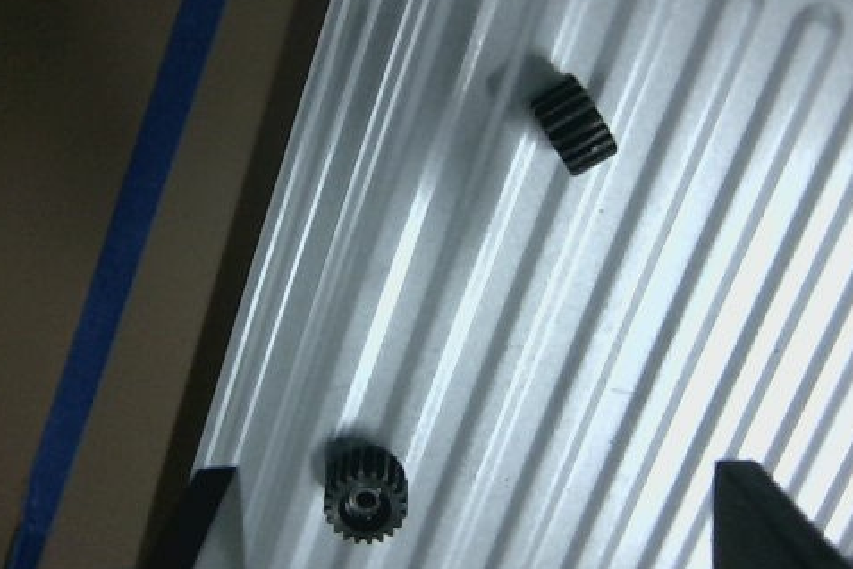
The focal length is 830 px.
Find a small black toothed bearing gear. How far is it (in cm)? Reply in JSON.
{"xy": [365, 487], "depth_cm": 21.7}
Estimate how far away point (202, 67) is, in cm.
20.2
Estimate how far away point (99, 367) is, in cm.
22.0
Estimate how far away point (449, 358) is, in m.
0.218
